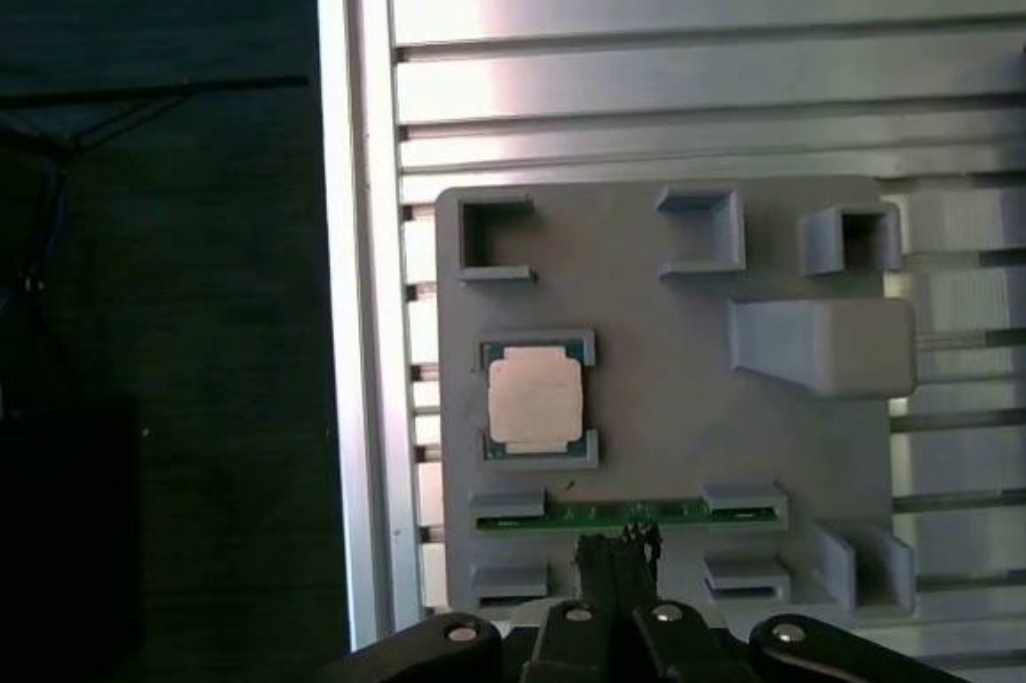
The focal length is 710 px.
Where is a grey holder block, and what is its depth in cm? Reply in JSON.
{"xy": [842, 346], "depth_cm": 20.4}
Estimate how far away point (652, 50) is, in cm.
35.2
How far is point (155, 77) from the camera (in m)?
1.197
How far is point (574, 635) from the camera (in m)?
0.102
